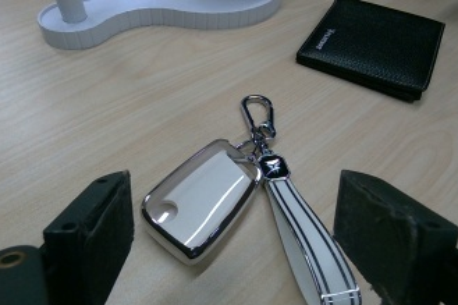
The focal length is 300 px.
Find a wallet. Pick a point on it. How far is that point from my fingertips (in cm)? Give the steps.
Where the fingertips would meet: pixel (237, 187), depth ≈ 11.4 cm
Wallet: pixel (372, 43), depth ≈ 24.8 cm
Forward = object depth − fingertip depth = 24.8 − 11.4 = 13.4 cm
Right of the fingertips ≈ 12.3 cm
Down from the fingertips ≈ -11.0 cm
Straight-line distance = √(forward² + right² + down²) = √(13.4² + 12.3² + (-11.0)²) = 21.3 cm
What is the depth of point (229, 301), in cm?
13.2
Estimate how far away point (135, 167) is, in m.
0.17
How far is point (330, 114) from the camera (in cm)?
21.1
